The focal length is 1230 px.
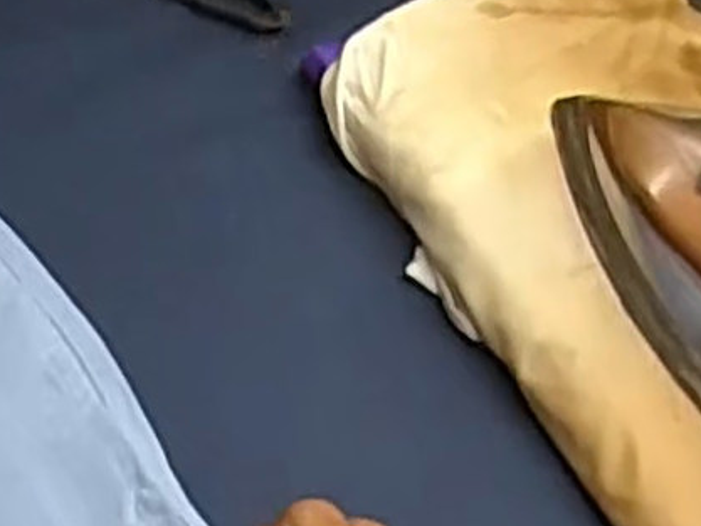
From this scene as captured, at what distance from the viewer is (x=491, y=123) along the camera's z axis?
1.535ft

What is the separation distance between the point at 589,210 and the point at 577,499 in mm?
100

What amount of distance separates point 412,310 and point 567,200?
2.66 inches

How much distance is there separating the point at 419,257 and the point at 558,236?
5.0 cm

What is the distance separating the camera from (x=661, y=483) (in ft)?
1.352

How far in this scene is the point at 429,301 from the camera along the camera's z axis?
457 millimetres

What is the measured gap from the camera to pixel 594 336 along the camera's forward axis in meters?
0.431

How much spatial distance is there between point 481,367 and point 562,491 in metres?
0.051

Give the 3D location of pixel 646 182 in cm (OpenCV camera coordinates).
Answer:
(10.2, -2.8, 44.6)

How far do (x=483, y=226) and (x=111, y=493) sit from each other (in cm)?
16.0

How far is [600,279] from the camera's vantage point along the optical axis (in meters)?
0.440

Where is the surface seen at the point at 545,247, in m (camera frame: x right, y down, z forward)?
(0.068, -0.005, 0.444)

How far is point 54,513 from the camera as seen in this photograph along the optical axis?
39.8 centimetres

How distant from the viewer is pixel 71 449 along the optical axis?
409mm

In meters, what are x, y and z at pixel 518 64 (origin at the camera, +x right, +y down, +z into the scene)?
(0.065, -0.078, 0.492)

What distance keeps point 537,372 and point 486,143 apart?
88 mm

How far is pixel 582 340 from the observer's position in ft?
1.413

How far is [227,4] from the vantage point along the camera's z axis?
511mm
